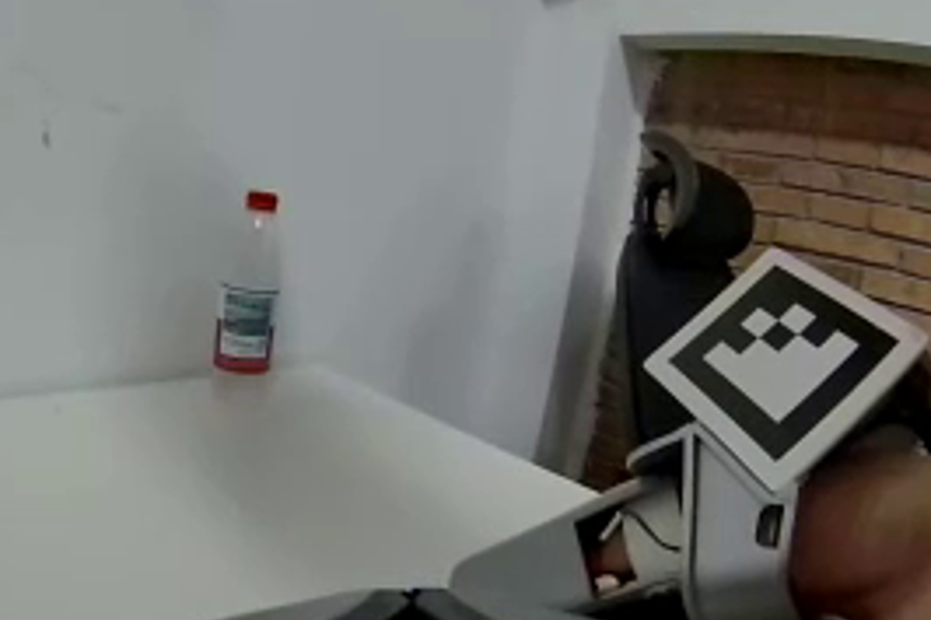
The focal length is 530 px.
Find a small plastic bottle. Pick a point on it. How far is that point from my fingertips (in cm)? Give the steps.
Where the fingertips would meet: pixel (445, 557), depth ≈ 11.0 cm
Small plastic bottle: pixel (253, 278), depth ≈ 54.6 cm
Ahead = object depth - fingertip depth = 54.6 - 11.0 = 43.6 cm
Right of the fingertips ≈ -17.3 cm
Down from the fingertips ≈ -9.2 cm
Distance = sqrt(ahead^2 + right^2 + down^2) = sqrt(43.6^2 + (-17.3)^2 + (-9.2)^2) = 47.8 cm
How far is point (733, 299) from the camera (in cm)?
16.5
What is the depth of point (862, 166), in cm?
83.5
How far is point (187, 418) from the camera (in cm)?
52.2
